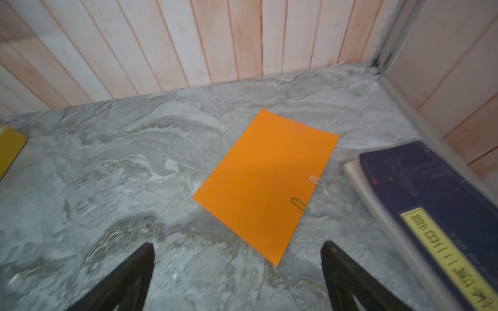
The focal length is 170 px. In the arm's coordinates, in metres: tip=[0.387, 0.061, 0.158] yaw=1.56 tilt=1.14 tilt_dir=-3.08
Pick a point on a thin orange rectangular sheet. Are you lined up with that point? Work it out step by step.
Thin orange rectangular sheet: pixel (281, 152)
Spot straight below the gripper: (258, 279)
Gap right in the image ≈ 0.049 m
Gap up in the image ≈ 0.174 m
Image right, in the arm's axes = (cos(yaw), sin(yaw)) = (cos(1.56), sin(1.56)) = (0.011, 1.000)
Image up, in the arm's axes = (-sin(yaw), cos(yaw)) = (-1.000, 0.011)
Move = gap right × image right + gap up × image up = 0.049 × (0.011, 1.000) + 0.174 × (-1.000, 0.011) = (-0.173, 0.051) m
Target = tip + move = (0.387, 0.061) + (-0.173, 0.051) = (0.214, 0.112) m
Length of the move = √((-0.173)² + 0.051²) = 0.180 m
Lined up (within 0.02 m)? 0.180 ≥ 0.02, so no
